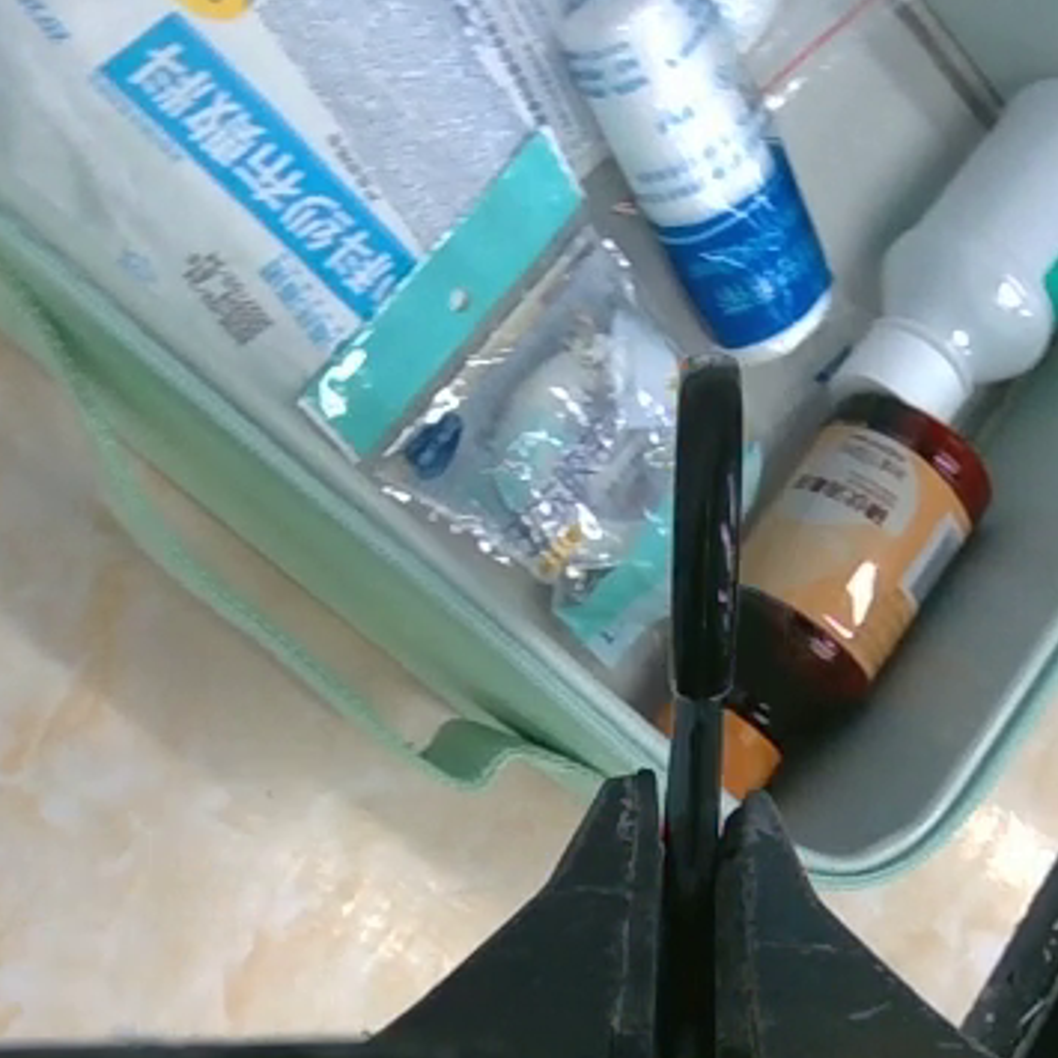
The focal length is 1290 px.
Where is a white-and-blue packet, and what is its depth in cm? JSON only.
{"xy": [269, 183], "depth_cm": 23.3}
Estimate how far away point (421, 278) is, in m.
0.257
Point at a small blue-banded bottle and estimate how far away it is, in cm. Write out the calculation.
Pixel: (698, 150)
Edge pixels: (633, 192), (766, 124)
Span in pixels = sqrt((766 - 633)^2 + (192 - 124)^2) = 149 px
Physical span ≈ 3.1 cm
Depth = focal length * physical span / span in pixels = 1290 * 3.1 / 149 = 26.8 cm
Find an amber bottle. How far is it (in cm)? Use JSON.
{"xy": [847, 552], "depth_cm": 28.8}
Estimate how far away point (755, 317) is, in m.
0.292
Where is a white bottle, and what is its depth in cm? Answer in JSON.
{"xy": [1026, 210], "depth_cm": 30.9}
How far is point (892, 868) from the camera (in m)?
0.256
